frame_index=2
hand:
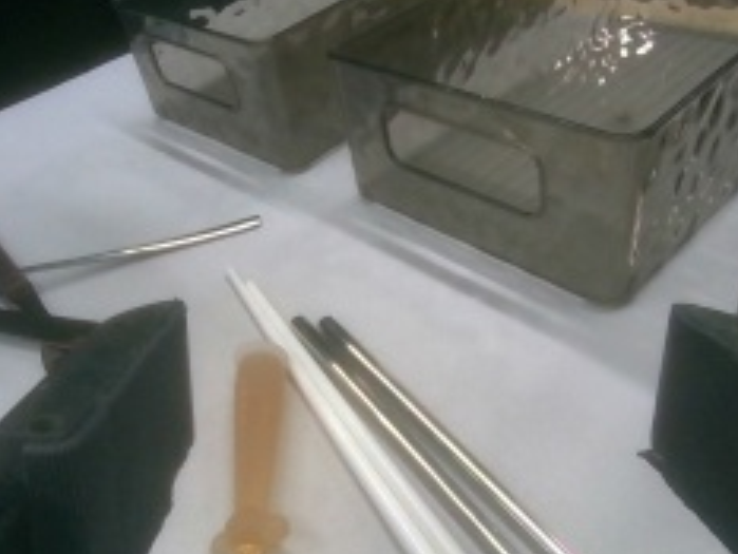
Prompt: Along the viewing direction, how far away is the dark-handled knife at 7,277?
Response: approximately 342 mm

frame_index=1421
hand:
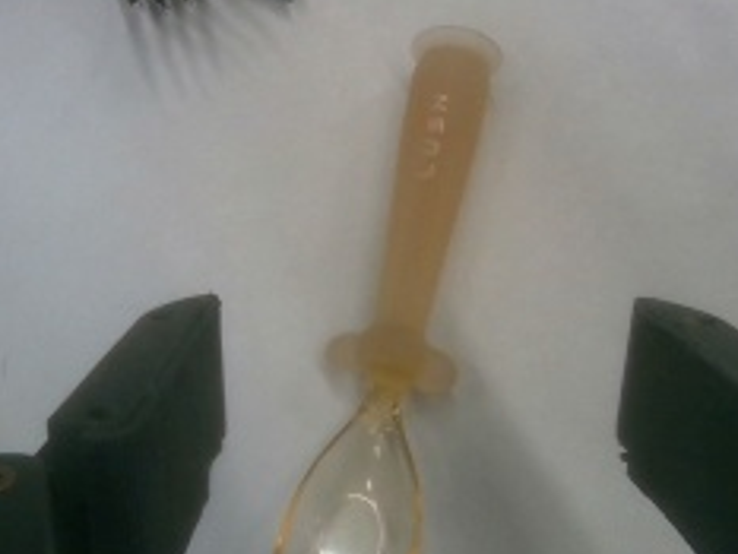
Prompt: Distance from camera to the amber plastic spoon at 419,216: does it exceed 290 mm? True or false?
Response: false

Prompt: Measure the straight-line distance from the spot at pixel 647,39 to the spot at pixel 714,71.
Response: approximately 17 mm

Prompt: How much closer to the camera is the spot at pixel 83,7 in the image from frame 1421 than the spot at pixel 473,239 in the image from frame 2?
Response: 121 mm

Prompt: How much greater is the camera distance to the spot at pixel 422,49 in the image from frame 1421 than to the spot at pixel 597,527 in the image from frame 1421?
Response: approximately 35 mm

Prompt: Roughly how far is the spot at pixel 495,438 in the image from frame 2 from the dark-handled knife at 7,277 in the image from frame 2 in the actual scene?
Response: approximately 255 mm

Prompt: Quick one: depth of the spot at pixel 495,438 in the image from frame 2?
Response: approximately 231 mm

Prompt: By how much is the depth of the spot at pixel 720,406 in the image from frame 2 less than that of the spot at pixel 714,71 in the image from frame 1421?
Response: 90 mm

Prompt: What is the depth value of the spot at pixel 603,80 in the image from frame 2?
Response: approximately 408 mm

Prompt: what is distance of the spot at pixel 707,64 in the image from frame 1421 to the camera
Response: approximately 168 mm

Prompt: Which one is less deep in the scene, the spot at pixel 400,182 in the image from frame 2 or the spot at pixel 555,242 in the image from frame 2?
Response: the spot at pixel 555,242 in the image from frame 2

